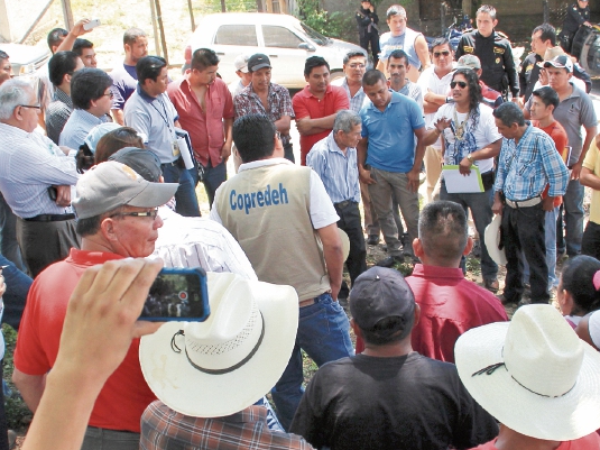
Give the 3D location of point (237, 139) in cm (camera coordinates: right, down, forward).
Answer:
(-36, -48, 382)

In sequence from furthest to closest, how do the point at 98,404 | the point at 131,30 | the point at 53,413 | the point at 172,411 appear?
1. the point at 131,30
2. the point at 98,404
3. the point at 172,411
4. the point at 53,413

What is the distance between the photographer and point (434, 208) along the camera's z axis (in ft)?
11.8

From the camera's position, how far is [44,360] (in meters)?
2.55

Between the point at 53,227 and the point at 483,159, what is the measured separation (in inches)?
136

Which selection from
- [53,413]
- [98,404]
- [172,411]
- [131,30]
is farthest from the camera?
[131,30]

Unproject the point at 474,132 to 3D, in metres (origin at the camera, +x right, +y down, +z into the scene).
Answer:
(1.49, -0.78, 5.72)

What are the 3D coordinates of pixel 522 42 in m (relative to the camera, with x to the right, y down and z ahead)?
(6.09, -5.01, 18.41)

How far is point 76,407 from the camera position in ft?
3.30

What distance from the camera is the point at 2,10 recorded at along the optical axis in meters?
17.9

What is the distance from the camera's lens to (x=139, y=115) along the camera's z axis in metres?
5.57

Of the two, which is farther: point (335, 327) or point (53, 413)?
point (335, 327)

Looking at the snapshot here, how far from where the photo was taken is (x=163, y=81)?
5.66 meters

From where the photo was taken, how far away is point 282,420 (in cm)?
391

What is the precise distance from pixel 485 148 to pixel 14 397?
4.08 metres

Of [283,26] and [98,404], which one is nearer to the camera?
[98,404]

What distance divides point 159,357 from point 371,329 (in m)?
0.79

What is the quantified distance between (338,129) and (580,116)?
7.82 ft

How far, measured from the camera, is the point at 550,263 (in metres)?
5.49

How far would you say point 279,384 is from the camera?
3746 millimetres

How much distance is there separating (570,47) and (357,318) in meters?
12.5

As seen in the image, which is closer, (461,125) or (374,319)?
(374,319)

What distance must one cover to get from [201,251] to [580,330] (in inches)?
67.5
